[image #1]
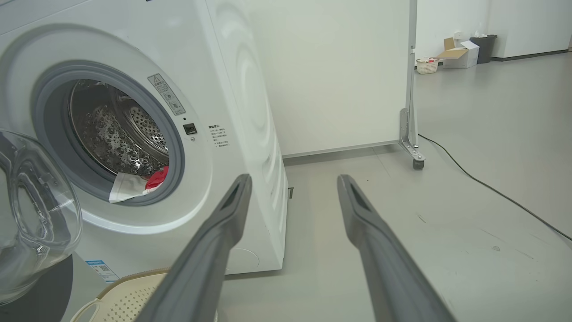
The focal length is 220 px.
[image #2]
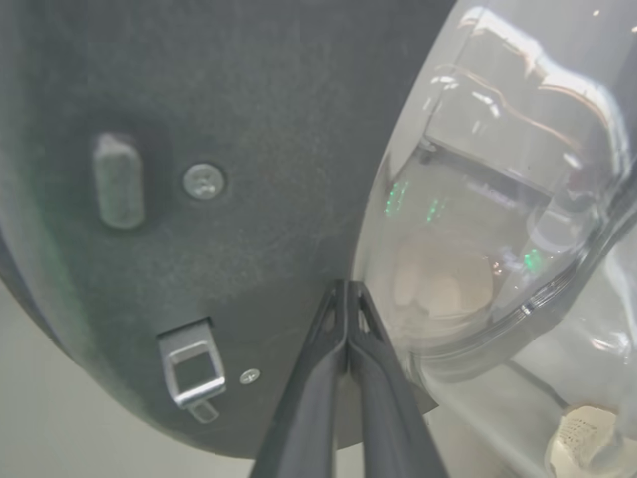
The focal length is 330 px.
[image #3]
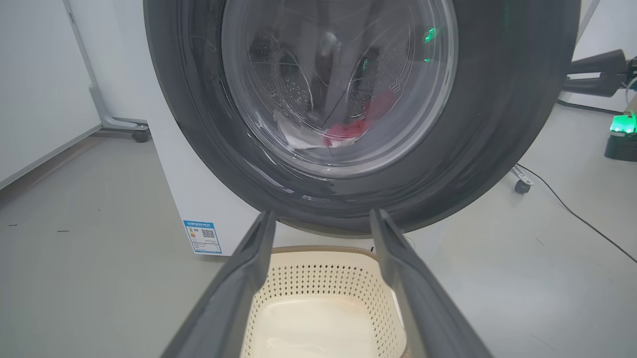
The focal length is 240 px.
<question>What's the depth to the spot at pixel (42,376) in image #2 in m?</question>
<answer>0.449</answer>
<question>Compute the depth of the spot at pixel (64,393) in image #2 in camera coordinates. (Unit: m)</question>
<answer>0.437</answer>
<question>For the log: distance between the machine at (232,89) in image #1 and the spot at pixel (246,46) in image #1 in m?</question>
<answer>0.233</answer>
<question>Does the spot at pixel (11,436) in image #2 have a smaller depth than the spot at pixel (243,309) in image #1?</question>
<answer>yep</answer>
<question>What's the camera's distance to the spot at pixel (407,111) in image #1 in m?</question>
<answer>0.962</answer>
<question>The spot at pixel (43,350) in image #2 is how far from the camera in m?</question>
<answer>0.478</answer>
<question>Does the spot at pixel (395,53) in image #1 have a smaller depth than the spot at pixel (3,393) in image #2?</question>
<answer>nope</answer>
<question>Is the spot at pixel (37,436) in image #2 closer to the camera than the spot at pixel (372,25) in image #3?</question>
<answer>nope</answer>
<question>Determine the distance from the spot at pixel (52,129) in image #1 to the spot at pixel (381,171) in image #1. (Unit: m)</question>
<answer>1.083</answer>
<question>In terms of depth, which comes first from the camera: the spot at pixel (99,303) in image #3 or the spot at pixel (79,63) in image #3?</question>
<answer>spot at pixel (99,303) in image #3</answer>
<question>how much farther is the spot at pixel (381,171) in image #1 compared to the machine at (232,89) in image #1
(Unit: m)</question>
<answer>0.568</answer>
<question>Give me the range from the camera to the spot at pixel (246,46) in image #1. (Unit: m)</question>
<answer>0.583</answer>
